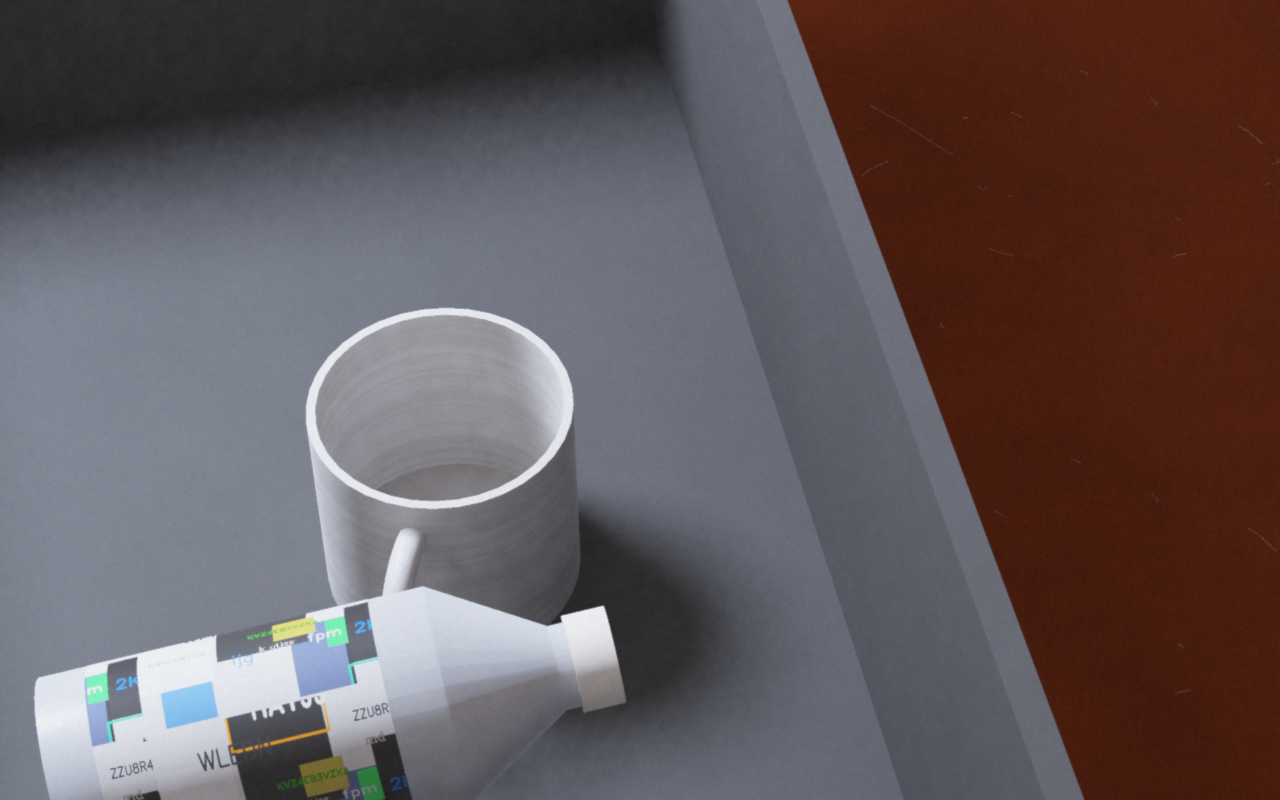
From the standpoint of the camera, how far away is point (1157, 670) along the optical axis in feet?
3.657

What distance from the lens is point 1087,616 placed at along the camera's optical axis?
3.710ft

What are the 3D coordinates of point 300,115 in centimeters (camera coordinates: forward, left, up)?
(130.4, 13.9, 11.6)

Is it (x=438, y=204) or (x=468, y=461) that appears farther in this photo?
(x=438, y=204)

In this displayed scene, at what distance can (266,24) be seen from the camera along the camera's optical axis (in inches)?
50.41

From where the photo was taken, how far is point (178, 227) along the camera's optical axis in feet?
4.141

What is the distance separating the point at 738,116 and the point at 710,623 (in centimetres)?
18.8

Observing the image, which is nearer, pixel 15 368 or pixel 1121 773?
pixel 1121 773

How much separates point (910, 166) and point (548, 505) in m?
0.276

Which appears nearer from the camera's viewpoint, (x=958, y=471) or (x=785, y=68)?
(x=958, y=471)

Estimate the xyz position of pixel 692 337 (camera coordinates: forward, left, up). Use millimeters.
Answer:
(1219, -20, 24)

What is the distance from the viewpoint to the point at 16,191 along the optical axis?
1277 millimetres

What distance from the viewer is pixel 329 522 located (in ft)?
3.594

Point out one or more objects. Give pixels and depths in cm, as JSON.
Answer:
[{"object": "bottle", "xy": [326, 705], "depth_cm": 93.2}]

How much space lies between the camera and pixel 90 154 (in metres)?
1.291

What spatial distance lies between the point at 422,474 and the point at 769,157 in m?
0.175

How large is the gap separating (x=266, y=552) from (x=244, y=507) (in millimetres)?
23

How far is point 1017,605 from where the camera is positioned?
113.4cm
